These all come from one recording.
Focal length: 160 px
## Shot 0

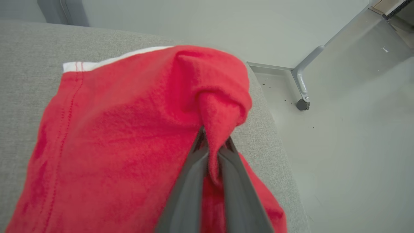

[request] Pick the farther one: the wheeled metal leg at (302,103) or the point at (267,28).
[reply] The wheeled metal leg at (302,103).
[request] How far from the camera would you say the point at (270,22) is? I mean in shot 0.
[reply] Its depth is about 619 mm.
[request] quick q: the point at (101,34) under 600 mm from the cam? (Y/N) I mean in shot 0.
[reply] Y
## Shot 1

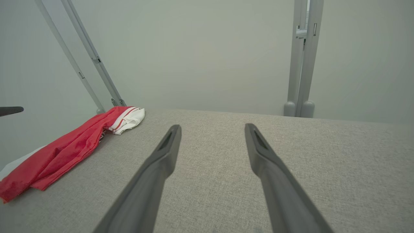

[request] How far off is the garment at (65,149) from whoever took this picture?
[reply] Roughly 320 mm from the viewpoint.
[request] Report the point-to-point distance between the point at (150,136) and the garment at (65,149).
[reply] Just about 173 mm.
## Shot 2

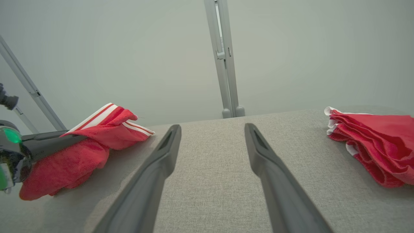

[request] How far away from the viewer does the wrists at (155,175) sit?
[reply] It's about 72 mm away.
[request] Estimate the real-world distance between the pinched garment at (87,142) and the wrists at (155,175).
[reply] They're about 249 mm apart.
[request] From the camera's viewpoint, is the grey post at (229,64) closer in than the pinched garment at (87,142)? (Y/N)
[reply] N
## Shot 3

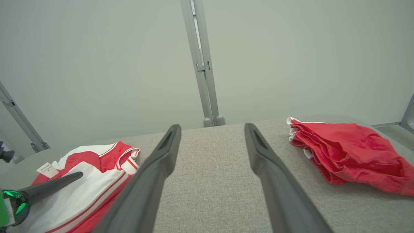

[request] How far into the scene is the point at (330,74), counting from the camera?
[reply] It's roughly 677 mm from the lens.
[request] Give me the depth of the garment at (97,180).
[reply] 258 mm or so.
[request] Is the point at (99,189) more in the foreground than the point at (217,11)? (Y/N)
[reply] Y
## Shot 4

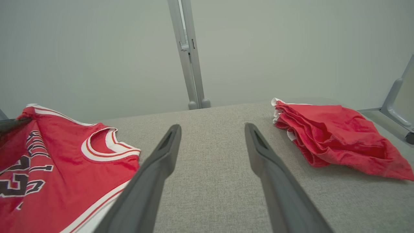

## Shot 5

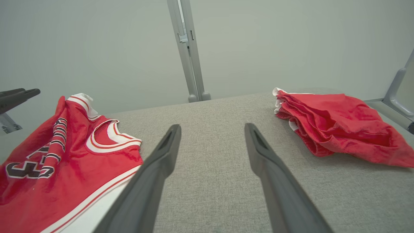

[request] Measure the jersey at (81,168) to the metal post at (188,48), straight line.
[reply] My estimate is 549 mm.
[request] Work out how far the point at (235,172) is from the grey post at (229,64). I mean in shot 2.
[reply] It comes to 503 mm.
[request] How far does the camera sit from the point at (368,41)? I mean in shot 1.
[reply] Depth: 430 mm.
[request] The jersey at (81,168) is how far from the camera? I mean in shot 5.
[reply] It's 262 mm away.
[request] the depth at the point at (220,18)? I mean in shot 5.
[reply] It's about 587 mm away.
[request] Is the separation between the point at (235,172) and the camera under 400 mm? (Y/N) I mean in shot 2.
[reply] Y
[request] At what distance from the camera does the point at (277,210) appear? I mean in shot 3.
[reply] Approximately 62 mm.
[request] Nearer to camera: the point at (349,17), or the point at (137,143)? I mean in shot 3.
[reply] That's the point at (137,143).
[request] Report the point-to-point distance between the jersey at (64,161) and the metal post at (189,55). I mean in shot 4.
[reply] Close to 541 mm.
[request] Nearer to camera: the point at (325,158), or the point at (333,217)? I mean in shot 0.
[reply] the point at (333,217)
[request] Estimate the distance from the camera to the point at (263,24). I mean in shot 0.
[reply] Maybe 624 mm.
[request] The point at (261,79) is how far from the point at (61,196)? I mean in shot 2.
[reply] roughly 712 mm
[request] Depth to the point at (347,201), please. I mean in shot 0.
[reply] About 573 mm from the camera.
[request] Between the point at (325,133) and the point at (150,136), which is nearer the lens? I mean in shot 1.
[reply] The closer one is the point at (325,133).
